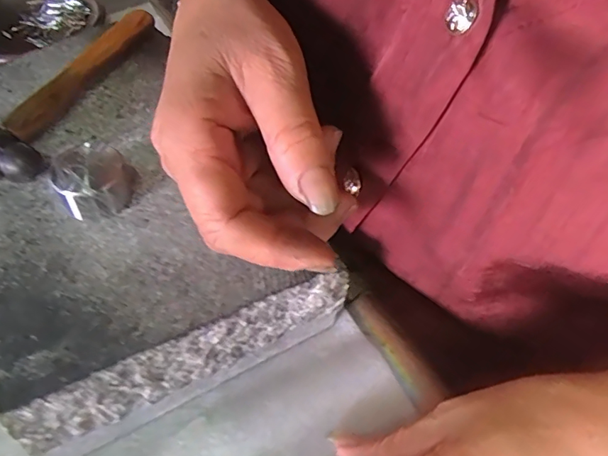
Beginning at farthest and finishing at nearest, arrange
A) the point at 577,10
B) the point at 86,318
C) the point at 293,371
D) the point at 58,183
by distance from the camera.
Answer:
the point at 293,371 > the point at 58,183 > the point at 86,318 > the point at 577,10

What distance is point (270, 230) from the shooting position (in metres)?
0.173

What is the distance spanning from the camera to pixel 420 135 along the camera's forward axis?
0.198 m

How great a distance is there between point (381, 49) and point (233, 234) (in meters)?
0.100

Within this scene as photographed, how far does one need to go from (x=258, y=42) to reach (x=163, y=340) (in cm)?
12.3

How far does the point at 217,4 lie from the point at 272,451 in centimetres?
19.6

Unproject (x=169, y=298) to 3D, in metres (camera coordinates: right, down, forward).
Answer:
(-0.058, 0.031, 0.212)

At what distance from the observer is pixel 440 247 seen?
22.2cm

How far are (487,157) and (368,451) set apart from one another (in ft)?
0.429

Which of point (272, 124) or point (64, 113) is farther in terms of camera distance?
point (64, 113)

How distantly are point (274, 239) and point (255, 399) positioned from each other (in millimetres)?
107

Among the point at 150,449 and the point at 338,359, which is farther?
the point at 338,359

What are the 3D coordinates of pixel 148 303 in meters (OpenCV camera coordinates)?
(-0.067, 0.032, 0.210)

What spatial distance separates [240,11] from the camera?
0.185m

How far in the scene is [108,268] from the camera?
21.9 centimetres

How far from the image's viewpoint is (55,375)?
0.189m

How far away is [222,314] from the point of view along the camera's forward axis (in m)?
0.209

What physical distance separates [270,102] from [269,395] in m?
0.144

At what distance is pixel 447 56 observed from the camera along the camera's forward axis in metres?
0.182

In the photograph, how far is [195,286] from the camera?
8.50 inches

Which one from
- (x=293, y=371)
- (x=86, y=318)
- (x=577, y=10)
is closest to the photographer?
(x=577, y=10)

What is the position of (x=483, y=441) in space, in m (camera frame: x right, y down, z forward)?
(0.060, 0.071, 0.170)
